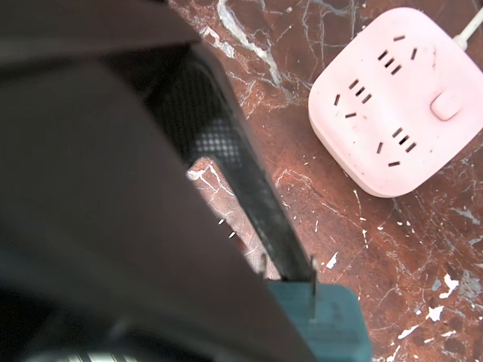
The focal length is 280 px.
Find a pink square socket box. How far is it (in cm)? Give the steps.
Location: (402, 94)
Edges: (344, 48), (451, 159)
Apparent span = √((451 − 344)² + (159 − 48)²) = 154 px
Actual span ≈ 9.9 cm
Depth = focal length × actual span ÷ apparent span = 280 × 9.9 ÷ 154 = 18.0 cm
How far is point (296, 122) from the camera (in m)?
0.22
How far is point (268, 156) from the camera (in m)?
0.23
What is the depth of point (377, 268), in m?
0.21
